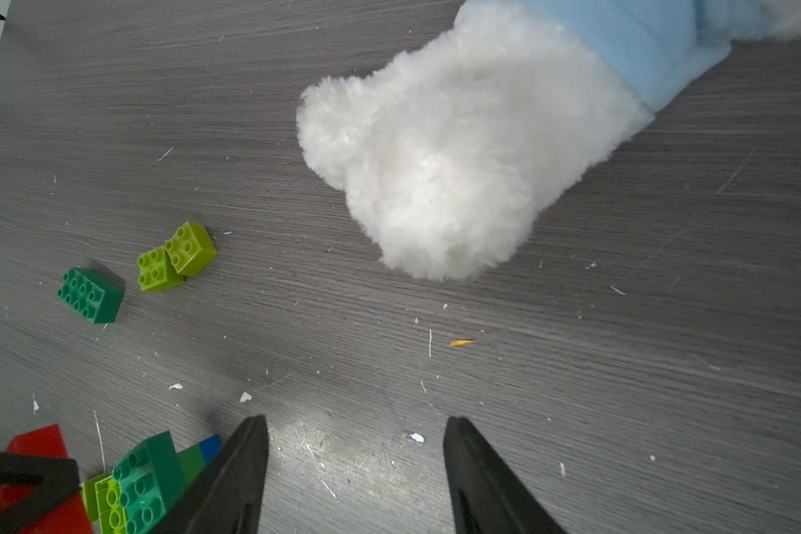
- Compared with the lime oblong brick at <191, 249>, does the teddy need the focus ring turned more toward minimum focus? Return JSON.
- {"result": "yes"}
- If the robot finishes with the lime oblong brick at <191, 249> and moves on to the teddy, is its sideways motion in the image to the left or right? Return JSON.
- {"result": "right"}
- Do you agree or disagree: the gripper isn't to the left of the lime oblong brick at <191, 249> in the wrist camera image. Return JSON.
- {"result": "agree"}
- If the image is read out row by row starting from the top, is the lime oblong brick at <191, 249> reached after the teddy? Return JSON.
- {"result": "yes"}
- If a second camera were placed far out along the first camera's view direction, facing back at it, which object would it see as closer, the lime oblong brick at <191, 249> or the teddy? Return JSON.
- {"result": "the lime oblong brick"}
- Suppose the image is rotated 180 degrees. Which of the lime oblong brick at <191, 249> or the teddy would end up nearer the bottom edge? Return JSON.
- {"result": "the teddy"}
